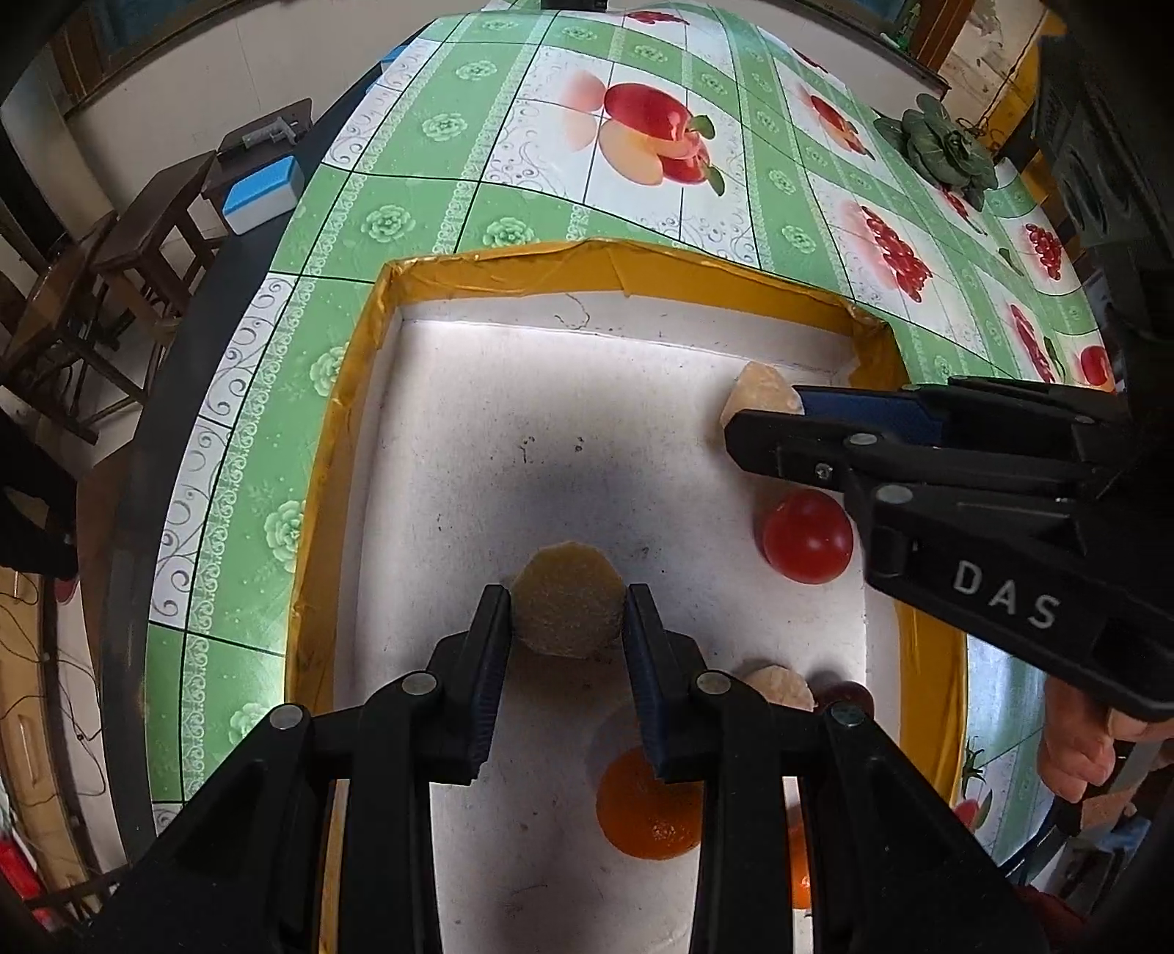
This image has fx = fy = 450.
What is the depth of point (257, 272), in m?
0.159
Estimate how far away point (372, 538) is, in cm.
12.7
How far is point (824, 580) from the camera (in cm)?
12.6
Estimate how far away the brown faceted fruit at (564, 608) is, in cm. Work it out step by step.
Physical size: about 3.0 cm
Edge pixels: (560, 656), (572, 541)
Size in the image = sqrt((572 - 560)^2 + (656 - 541)^2) = 116 px
Distance = focal length * physical size / size in the image = 450 * 3.0 / 116 = 11.6 cm
